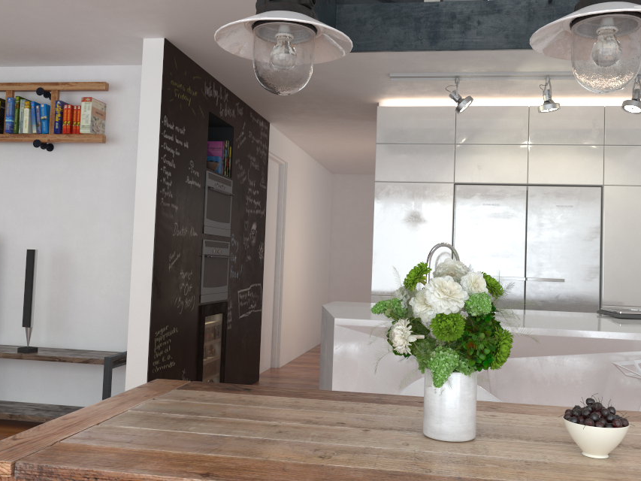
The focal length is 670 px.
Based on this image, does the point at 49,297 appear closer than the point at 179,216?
No

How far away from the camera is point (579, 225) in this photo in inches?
200

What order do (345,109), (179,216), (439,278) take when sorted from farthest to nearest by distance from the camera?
1. (345,109)
2. (179,216)
3. (439,278)

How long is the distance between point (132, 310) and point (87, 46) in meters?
1.75

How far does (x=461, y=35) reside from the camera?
13.4 feet

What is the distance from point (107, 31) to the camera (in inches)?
159

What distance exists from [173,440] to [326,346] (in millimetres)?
2189

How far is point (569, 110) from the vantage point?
5.11 m

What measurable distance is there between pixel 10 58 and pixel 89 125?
0.79m

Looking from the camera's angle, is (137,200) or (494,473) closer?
(494,473)

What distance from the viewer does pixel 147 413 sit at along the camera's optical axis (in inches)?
71.3

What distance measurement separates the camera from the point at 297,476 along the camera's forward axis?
52.1 inches

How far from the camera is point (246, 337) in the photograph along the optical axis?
6018 millimetres

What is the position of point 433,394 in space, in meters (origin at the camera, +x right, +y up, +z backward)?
(0.28, -0.38, -1.63)

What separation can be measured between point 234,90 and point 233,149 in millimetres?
479

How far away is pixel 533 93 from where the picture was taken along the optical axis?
16.5 ft

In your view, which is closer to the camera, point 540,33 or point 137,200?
point 540,33

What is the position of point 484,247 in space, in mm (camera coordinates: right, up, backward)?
(1286, -56, -5198)

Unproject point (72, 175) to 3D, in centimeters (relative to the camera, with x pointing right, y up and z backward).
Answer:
(-177, 47, -480)

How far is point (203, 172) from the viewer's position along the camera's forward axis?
484 centimetres

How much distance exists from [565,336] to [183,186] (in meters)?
2.60

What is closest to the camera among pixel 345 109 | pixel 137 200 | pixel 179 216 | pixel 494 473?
pixel 494 473

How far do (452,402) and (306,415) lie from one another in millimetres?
440
